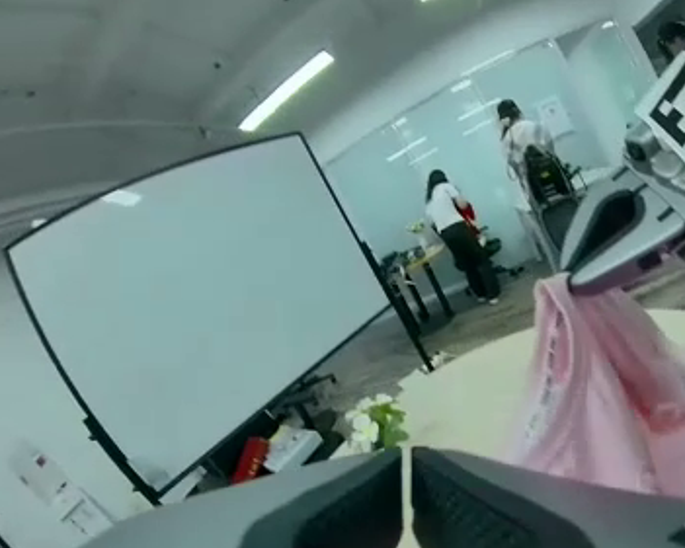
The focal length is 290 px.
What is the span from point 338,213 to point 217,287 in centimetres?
60.7

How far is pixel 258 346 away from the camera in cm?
102.4

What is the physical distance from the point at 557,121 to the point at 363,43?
2.537m

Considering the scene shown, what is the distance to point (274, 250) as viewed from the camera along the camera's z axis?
113.5 cm

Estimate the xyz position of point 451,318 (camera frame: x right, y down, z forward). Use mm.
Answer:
(1139, 466, 2904)

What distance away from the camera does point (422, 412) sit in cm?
61.4

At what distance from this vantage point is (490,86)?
2868 mm

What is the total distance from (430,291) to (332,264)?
8.481 feet

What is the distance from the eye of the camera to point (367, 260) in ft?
4.436

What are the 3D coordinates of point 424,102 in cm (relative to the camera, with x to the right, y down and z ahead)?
(91.8, -211.4, 325.3)

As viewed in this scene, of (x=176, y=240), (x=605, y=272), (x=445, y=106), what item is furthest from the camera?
(x=445, y=106)

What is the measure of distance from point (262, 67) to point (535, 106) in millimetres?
3183

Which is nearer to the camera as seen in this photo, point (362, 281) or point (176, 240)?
point (176, 240)

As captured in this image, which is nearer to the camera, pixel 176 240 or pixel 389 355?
pixel 176 240

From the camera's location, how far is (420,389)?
2.327ft

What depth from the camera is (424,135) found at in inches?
132.87

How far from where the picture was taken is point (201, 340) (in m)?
0.935

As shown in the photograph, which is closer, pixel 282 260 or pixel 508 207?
pixel 282 260

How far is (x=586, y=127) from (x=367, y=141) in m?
2.657

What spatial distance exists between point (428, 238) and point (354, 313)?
7.788ft

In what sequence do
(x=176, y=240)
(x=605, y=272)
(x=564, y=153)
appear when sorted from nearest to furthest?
1. (x=605, y=272)
2. (x=176, y=240)
3. (x=564, y=153)

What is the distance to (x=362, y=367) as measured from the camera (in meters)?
3.041

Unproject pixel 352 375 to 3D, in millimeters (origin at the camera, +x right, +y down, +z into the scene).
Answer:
(84, 1073, 3007)
